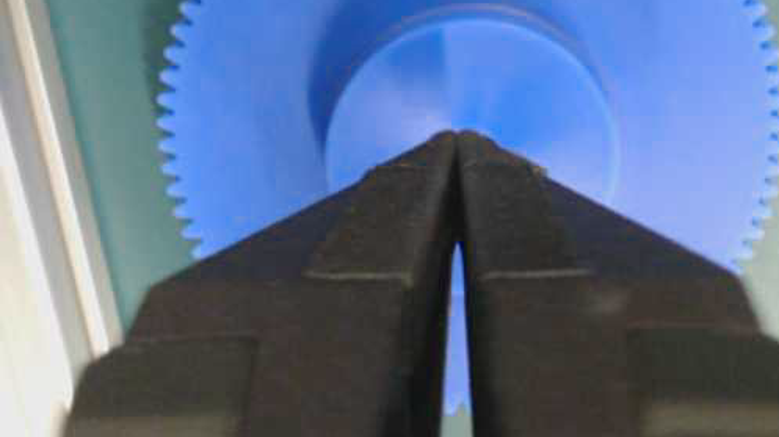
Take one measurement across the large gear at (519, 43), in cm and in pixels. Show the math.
Real size: about 11.8 cm
Edges: (174, 35), (774, 49)
Size in the image = sqrt((774 - 174)^2 + (49 - 35)^2) = 600 px
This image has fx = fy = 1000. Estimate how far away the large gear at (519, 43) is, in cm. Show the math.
Depth = focal length * real size / size in the image = 1000 * 11.8 / 600 = 19.7 cm
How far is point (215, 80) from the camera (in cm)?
19.6
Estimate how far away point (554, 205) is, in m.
0.121
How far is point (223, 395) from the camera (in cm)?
8.1
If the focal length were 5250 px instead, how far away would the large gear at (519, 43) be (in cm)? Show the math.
Depth = focal length * real size / size in the image = 5250 * 11.8 / 600 = 103.3 cm
